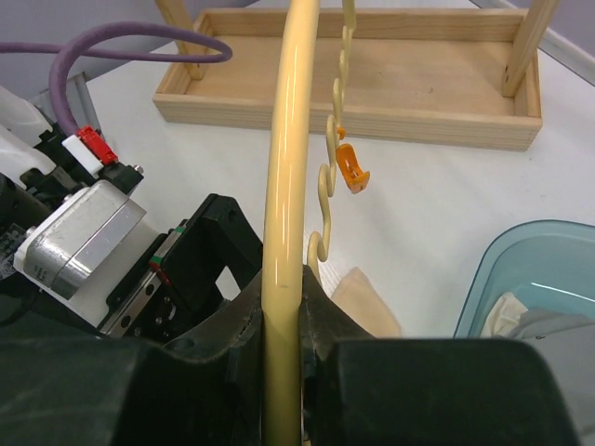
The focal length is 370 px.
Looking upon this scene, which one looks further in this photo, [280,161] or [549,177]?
[549,177]

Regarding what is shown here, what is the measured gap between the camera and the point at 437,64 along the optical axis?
599mm

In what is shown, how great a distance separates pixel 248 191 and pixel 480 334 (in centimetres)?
35.0

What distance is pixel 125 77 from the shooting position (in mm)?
711

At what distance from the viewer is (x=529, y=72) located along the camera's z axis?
502 millimetres

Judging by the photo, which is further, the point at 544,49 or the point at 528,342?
the point at 544,49

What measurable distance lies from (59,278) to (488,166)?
0.517 meters

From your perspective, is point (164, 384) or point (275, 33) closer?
point (164, 384)

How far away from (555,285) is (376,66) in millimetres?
427

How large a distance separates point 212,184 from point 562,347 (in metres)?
0.470

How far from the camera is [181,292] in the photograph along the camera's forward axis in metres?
0.214

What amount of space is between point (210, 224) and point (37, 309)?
4.14 inches

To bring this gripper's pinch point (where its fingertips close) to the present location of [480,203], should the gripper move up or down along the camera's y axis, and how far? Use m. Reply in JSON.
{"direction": "up", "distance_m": 0.049}

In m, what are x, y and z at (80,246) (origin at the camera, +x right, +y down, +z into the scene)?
(-0.085, 0.008, 0.141)

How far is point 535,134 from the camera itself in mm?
473

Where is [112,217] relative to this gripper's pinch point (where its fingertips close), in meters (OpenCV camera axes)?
(-0.072, -0.022, 0.002)

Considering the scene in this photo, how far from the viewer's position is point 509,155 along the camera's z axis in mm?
507

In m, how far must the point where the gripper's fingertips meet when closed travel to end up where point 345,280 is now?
0.317

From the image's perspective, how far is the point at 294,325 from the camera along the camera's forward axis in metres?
0.100

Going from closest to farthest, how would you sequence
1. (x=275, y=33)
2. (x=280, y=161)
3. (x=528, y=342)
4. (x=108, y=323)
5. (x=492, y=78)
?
(x=280, y=161) < (x=108, y=323) < (x=528, y=342) < (x=492, y=78) < (x=275, y=33)

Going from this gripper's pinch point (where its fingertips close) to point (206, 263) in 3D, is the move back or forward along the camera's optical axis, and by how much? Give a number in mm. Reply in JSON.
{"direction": "forward", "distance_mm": 82}

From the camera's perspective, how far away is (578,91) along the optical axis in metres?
0.541

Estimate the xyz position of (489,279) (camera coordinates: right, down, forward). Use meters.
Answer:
(0.193, 0.054, 0.370)

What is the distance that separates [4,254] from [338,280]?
1.125ft

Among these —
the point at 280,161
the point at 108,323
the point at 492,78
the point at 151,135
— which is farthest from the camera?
the point at 151,135

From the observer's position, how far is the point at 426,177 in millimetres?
511

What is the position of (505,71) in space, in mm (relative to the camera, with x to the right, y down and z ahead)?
(322, -242, 568)
